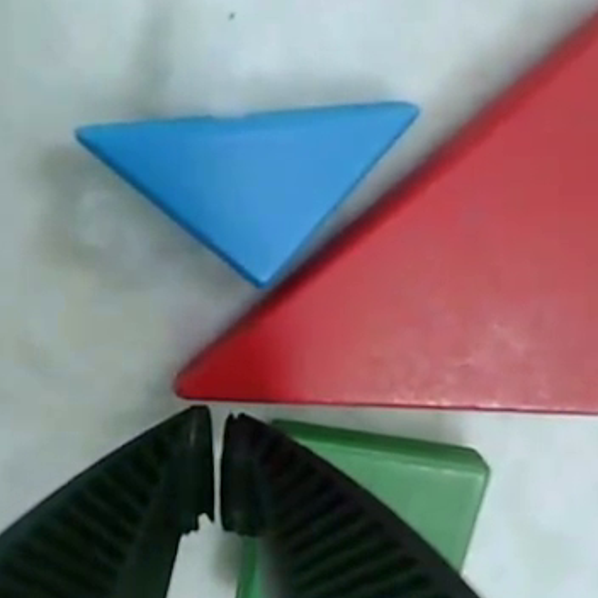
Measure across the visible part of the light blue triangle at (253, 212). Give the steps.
Physical size ≈ 2.4 cm
Edges: (246, 116), (259, 284)
Apparent size = sqrt((259 - 246)^2 + (284 - 116)^2) = 169 px
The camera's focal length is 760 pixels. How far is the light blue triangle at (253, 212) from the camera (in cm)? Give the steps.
Depth = focal length * physical size / apparent size = 760 * 2.4 / 169 = 10.8 cm
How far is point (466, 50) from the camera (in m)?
0.114
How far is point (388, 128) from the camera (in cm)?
10.9
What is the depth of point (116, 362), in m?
0.124
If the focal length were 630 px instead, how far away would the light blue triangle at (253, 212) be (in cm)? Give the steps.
Depth = focal length * physical size / apparent size = 630 * 2.4 / 169 = 8.9 cm
